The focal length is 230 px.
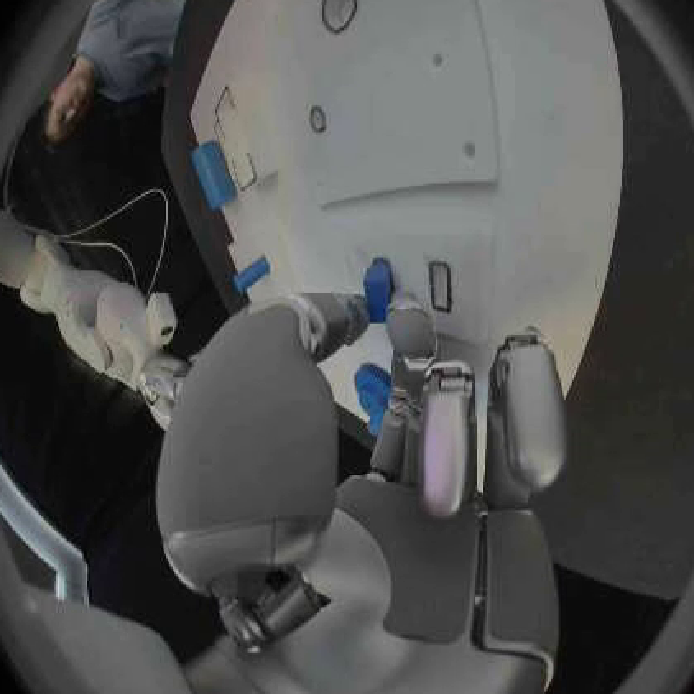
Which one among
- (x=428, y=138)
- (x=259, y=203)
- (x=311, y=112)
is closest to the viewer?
(x=428, y=138)

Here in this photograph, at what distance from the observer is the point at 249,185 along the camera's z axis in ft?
0.501

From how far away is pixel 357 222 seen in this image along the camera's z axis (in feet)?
0.419

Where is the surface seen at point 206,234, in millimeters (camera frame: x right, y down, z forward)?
(-289, -183, 382)

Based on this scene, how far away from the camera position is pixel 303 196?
0.488 ft

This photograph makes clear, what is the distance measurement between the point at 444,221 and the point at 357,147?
5.3 cm

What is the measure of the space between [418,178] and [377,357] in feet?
0.430

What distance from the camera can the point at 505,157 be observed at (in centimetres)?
6.0

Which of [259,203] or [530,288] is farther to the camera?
[259,203]

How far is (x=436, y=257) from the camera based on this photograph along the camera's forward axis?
0.100 meters

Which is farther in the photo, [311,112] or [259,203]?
[259,203]

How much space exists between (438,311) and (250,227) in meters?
0.215

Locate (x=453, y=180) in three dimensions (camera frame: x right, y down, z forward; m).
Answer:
(0.043, -0.055, 0.075)

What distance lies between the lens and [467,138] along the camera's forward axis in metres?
0.062

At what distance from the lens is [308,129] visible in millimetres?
107

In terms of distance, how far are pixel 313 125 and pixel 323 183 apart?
29 millimetres

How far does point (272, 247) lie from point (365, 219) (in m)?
0.127

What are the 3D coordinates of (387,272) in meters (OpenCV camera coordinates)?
(0.022, -0.033, 0.118)

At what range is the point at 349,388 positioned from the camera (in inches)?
10.67

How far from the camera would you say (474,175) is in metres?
0.068

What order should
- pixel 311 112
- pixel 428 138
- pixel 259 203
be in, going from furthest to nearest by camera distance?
pixel 259 203, pixel 311 112, pixel 428 138

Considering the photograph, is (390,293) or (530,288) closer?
(530,288)
